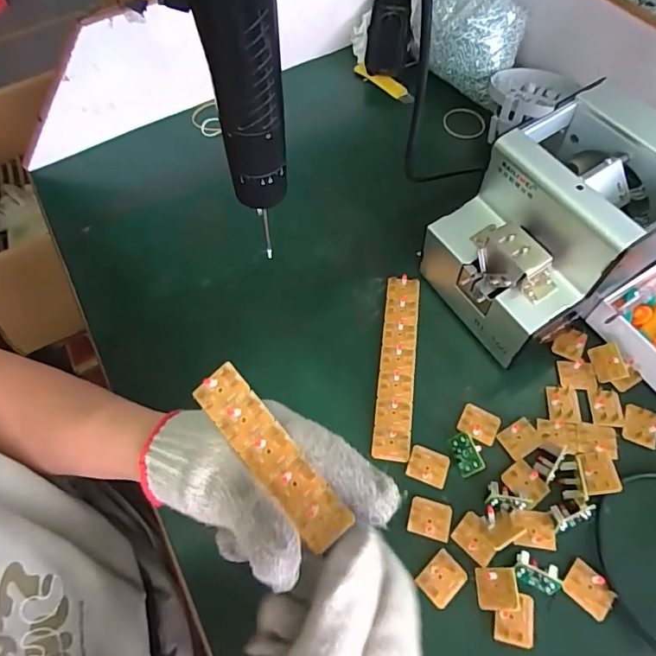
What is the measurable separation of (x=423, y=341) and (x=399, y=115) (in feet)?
1.042

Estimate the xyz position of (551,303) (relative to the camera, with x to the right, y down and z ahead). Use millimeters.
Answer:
(169, -20, 363)

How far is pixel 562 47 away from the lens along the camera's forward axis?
523 millimetres

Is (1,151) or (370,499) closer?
(370,499)

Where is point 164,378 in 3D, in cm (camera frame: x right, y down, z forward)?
(-15.5, 4.5, 46.9)

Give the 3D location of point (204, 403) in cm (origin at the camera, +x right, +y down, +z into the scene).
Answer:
(-7.5, 4.4, 30.4)

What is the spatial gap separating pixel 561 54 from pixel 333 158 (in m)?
0.289

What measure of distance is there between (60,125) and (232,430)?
44.4 centimetres

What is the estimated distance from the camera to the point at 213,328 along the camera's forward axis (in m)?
0.470

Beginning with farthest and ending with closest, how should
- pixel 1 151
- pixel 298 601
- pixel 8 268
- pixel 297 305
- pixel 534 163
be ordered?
pixel 1 151, pixel 8 268, pixel 297 305, pixel 534 163, pixel 298 601

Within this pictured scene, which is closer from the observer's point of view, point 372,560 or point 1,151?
point 372,560

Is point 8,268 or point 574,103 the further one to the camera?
point 8,268

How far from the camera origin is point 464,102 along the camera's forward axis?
0.580 metres

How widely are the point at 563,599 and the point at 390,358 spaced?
0.207 m

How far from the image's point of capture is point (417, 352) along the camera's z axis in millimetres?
432

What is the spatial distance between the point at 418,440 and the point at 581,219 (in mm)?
207

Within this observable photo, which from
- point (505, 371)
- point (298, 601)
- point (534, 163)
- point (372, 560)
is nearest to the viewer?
point (372, 560)

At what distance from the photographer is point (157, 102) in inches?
22.37

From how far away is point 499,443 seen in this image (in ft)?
1.305

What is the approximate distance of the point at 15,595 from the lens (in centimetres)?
29.9

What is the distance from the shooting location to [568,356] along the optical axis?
0.425 metres

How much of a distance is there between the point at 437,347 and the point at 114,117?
45.6 cm

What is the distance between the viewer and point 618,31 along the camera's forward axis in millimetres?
467
